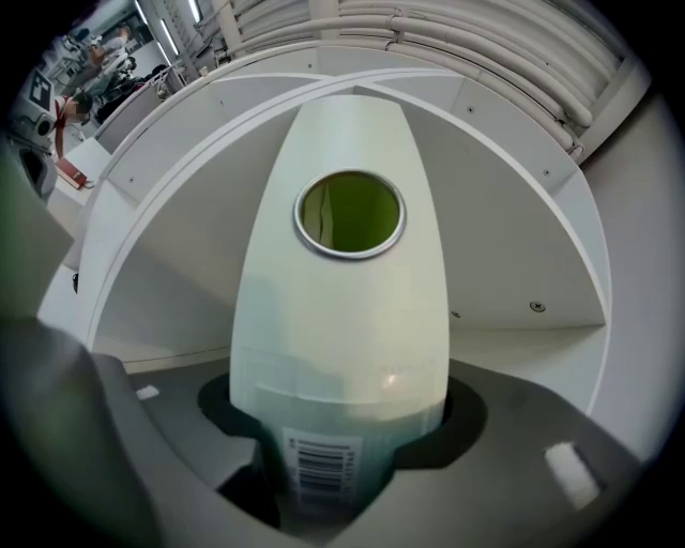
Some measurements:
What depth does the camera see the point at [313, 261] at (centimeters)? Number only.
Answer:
6.1
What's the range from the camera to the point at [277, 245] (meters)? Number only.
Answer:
0.063
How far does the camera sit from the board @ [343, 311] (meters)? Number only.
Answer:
0.055
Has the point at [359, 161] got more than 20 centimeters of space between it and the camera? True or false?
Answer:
false
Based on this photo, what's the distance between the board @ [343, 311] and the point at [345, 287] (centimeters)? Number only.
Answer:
0.9
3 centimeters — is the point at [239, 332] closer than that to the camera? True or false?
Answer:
false
